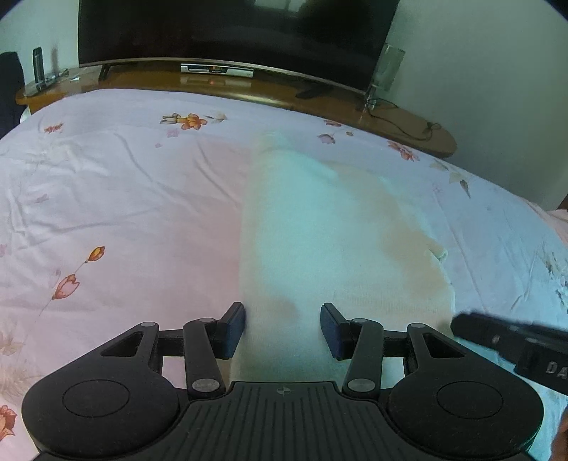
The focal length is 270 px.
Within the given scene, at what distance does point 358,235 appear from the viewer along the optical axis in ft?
0.713

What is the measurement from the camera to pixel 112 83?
0.688 m

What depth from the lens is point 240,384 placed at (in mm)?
62

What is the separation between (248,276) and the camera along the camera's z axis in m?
0.163

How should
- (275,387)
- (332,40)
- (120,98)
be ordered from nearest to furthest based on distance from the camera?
(275,387), (120,98), (332,40)

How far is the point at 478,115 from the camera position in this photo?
3.101 feet

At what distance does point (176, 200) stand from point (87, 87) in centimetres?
94.4

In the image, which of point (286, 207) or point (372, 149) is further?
point (372, 149)

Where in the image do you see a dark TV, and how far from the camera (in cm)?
(231,32), 66.6 cm

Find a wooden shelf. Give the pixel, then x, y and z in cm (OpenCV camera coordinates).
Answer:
(248, 88), at (-11.7, -52.3, 77.3)

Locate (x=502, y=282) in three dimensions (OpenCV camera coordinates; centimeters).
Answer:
(31.7, 5.4, 28.5)

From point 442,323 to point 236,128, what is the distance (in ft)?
1.190

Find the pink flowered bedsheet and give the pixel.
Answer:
[124,198]

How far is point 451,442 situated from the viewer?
3.5 centimetres

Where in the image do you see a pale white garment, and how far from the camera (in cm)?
(319, 227), 20.9 cm

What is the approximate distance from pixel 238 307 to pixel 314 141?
336 mm

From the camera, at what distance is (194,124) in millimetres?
354

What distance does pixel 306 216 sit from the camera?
0.691 ft

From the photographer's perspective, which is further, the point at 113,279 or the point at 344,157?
the point at 344,157

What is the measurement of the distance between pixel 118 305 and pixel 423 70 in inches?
51.43

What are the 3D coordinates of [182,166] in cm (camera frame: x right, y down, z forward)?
(-11.8, -9.2, 28.6)

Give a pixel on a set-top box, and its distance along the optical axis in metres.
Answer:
(217,68), 0.773 metres
